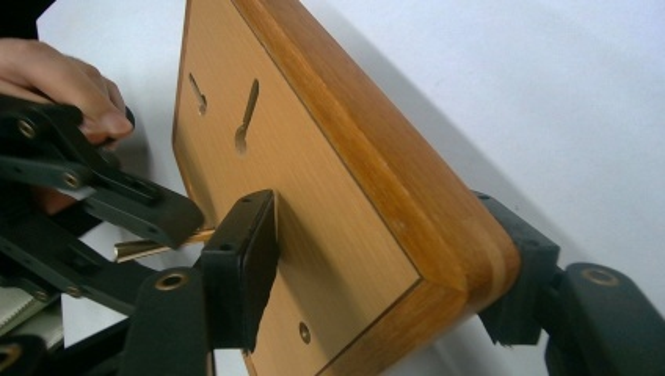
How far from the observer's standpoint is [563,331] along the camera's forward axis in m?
0.06

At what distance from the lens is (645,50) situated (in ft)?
0.47

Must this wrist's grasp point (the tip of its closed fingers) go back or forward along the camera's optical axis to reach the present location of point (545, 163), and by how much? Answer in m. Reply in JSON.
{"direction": "forward", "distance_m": 0.029}

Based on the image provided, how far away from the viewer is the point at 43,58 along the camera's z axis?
6.57 inches

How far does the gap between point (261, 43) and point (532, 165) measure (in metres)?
0.12

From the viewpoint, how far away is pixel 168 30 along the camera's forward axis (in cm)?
28.6

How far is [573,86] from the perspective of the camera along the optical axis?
148 mm

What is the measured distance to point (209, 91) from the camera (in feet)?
0.50

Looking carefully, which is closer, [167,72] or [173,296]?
[173,296]

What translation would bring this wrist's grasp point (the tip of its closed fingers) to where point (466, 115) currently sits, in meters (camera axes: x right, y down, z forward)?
(0.055, -0.041, 0.050)

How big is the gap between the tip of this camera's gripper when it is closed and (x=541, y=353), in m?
0.08

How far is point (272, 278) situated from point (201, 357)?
43mm

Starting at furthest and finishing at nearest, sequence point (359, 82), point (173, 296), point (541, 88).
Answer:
point (541, 88)
point (359, 82)
point (173, 296)

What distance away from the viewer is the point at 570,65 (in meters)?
0.15

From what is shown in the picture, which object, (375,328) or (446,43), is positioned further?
(446,43)

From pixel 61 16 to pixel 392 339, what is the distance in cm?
47.7

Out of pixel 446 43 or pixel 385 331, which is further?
pixel 446 43

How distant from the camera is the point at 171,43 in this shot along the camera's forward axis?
0.28 metres

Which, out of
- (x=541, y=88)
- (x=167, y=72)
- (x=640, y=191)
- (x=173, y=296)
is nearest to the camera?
(x=173, y=296)

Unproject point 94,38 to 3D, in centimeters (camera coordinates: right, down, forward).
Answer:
(-22.8, -14.4, 32.6)

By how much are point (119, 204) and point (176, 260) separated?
7.6cm

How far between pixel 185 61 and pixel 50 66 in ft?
0.21

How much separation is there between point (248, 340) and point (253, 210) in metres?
0.03

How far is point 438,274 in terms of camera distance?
0.06 meters

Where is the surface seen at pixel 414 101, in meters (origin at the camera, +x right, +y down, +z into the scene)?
(0.043, -0.045, 0.175)

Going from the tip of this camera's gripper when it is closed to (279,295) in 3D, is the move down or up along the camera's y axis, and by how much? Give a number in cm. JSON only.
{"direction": "down", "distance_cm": 2.9}

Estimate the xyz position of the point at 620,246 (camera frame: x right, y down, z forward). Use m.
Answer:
(0.104, 0.021, 0.122)
